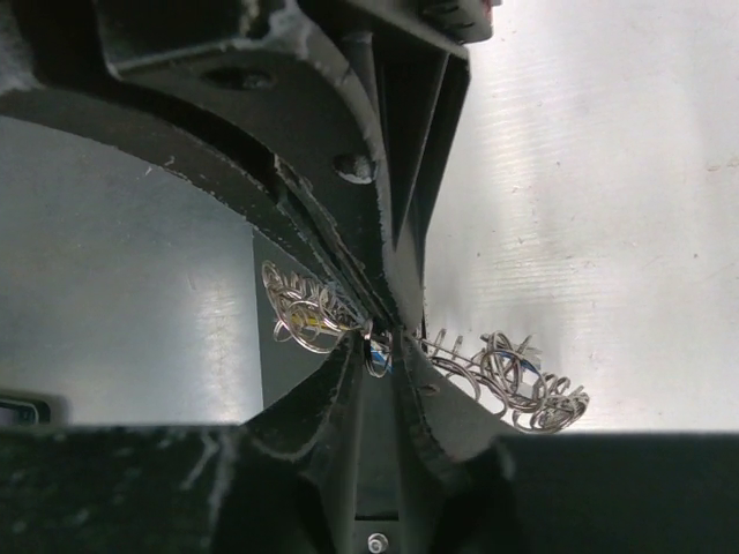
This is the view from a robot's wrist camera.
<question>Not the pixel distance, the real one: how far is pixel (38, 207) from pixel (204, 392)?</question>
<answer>Around 23.7 cm, point to point.</answer>
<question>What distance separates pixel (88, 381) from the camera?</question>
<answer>It's 42.5 cm away.</answer>
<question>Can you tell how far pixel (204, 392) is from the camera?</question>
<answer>It's 39.1 cm away.</answer>
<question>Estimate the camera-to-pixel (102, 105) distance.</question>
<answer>Maybe 6.7 cm.</answer>
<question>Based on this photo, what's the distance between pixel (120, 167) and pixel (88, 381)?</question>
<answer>Best guess: 18.3 cm.</answer>
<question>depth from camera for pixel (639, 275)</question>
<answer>It's roughly 30.4 cm from the lens.</answer>
